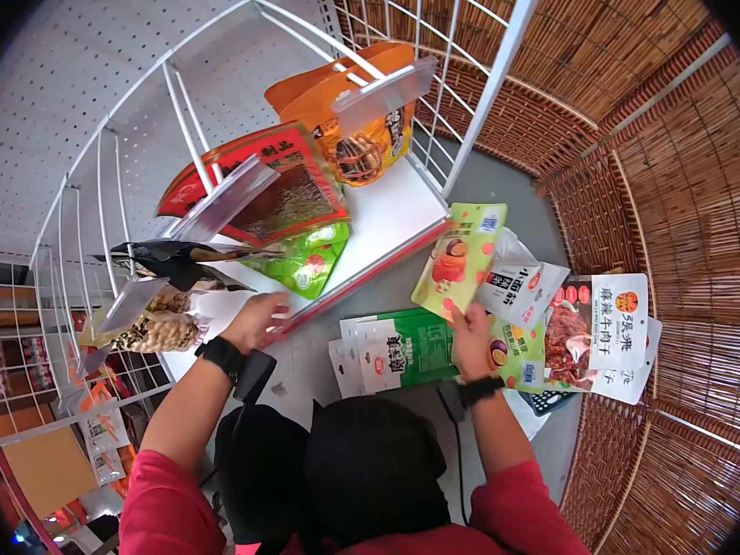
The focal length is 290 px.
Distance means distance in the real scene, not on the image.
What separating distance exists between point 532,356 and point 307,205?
1.483 ft

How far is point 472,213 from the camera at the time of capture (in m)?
0.522

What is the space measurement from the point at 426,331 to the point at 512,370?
20.5 centimetres

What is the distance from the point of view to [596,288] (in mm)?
395

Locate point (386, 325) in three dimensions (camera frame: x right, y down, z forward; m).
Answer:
(0.036, 0.102, 0.599)

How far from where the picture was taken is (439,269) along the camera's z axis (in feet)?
1.697

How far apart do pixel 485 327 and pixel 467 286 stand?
77 mm

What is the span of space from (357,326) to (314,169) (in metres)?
0.389

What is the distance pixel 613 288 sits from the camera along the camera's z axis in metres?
0.374

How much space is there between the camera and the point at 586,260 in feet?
1.632

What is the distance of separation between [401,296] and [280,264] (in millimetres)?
303

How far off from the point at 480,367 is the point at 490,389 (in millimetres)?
38

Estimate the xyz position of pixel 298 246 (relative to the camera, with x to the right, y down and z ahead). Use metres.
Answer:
(-0.122, -0.053, 0.473)

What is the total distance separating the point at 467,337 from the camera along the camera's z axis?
1.380 ft

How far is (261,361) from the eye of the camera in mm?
319

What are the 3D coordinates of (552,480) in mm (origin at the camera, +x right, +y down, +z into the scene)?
(541, 599, 545)

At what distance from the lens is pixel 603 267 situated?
0.440 metres

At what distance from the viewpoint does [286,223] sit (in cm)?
39.3
